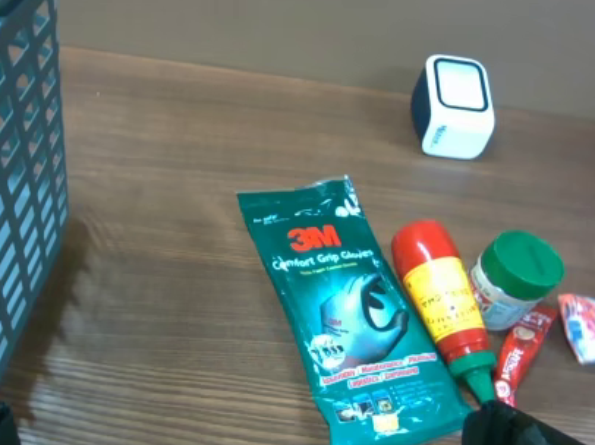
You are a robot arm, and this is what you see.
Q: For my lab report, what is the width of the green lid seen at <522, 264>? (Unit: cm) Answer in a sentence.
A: The estimated width of the green lid seen at <522, 264> is 6.3 cm.
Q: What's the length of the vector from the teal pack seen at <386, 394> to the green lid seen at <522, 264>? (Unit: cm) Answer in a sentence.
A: From the teal pack seen at <386, 394> to the green lid seen at <522, 264> it is 17.4 cm.
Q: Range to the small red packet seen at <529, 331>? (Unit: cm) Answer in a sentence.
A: The depth of the small red packet seen at <529, 331> is 46.9 cm.
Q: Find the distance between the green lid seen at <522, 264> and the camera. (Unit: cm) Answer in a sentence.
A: The green lid seen at <522, 264> lies at roughly 42.6 cm from the camera.
